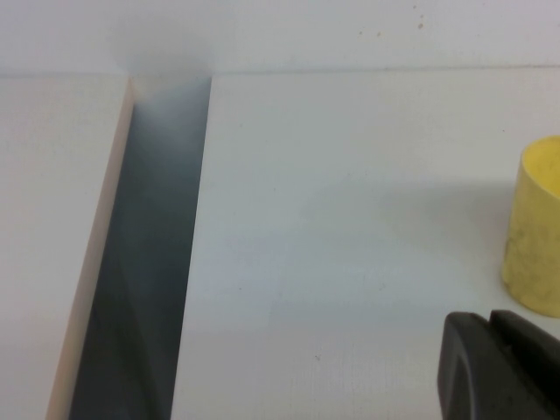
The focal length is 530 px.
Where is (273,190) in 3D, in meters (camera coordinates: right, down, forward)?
(-0.002, -0.021, 0.408)

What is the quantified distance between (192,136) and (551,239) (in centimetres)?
42.8

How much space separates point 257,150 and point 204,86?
166 mm

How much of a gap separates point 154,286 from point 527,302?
550 millimetres

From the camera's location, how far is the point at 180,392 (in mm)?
277

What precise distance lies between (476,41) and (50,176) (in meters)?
0.436

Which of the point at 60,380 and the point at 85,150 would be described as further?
the point at 85,150

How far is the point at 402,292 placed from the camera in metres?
0.327

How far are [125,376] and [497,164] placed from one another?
592 millimetres

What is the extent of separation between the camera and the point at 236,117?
19.52 inches

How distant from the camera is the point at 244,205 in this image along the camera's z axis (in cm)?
39.4

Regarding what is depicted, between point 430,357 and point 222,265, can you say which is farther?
point 222,265

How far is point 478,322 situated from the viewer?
0.103 meters

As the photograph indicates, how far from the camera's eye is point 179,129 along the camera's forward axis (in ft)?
1.990

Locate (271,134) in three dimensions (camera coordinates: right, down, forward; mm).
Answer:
(-4, -74, 473)

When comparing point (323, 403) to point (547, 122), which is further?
point (547, 122)

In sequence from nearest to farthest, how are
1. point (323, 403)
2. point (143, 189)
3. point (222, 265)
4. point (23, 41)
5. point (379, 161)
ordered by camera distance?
point (323, 403) < point (222, 265) < point (379, 161) < point (23, 41) < point (143, 189)

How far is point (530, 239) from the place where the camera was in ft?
0.928

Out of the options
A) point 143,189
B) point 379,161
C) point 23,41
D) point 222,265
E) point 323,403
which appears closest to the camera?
point 323,403

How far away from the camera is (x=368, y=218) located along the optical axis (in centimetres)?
38.3

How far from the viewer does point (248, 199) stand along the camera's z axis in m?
0.401

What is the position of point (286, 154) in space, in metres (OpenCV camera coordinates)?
(0.008, -0.053, 0.447)

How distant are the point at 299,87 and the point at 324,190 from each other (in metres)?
0.176
